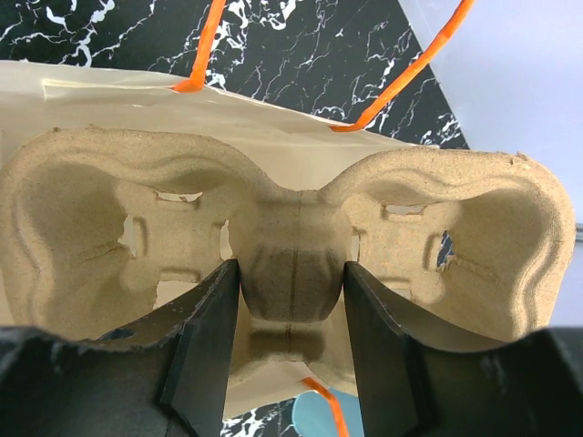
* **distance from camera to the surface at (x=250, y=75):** 41.6 centimetres
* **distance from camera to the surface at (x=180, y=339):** 7.4 centimetres
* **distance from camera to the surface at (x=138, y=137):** 11.7 centimetres
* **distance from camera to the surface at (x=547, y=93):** 51.2 centimetres
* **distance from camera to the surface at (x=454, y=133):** 65.3 centimetres
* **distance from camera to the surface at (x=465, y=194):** 12.9 centimetres
